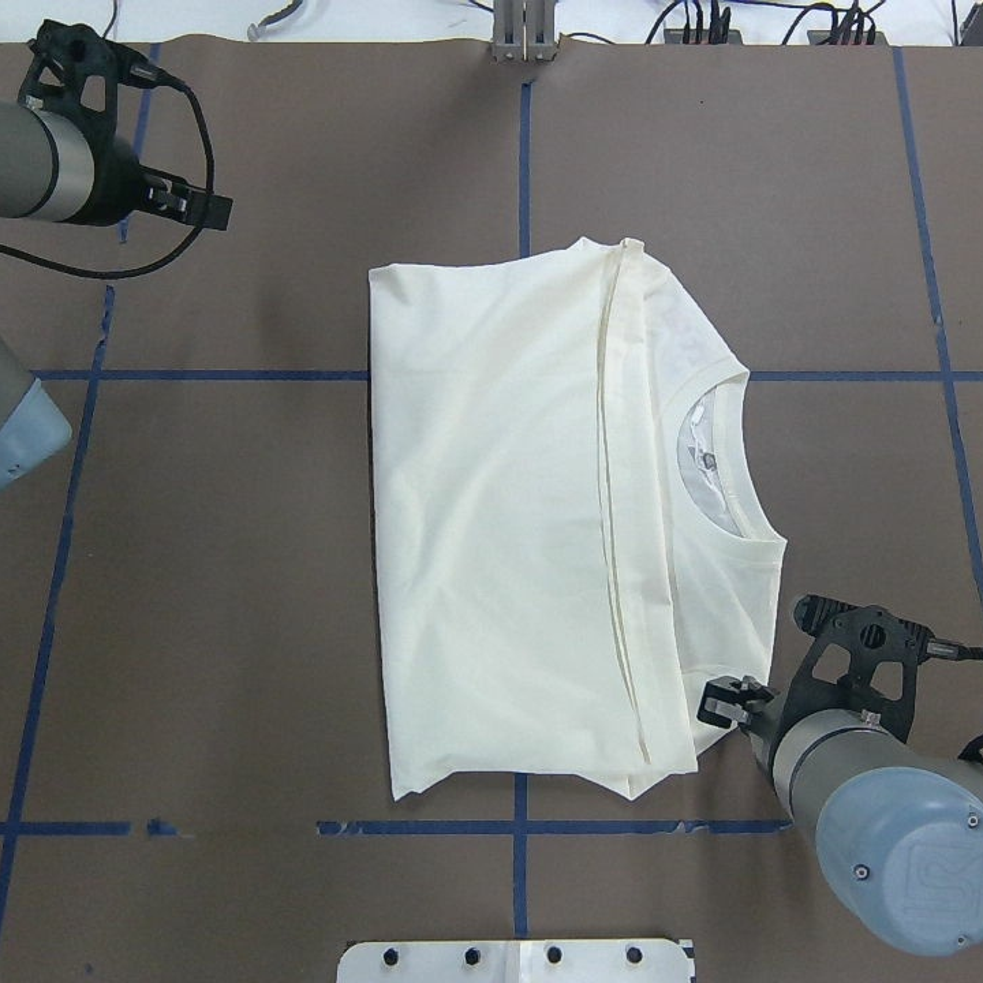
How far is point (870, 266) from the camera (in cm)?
94.6
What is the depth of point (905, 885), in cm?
41.9
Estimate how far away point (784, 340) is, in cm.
91.6
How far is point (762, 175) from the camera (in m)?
0.98
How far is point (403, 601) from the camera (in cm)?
79.8
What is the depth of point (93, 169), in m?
0.67
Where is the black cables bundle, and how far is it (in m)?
(849, 23), 1.123 m
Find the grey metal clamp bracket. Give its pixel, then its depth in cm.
(523, 30), 99.1 cm
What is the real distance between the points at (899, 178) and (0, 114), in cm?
80.7
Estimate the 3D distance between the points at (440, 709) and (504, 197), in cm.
52.1
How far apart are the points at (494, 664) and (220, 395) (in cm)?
36.5
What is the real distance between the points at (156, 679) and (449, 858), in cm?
28.5
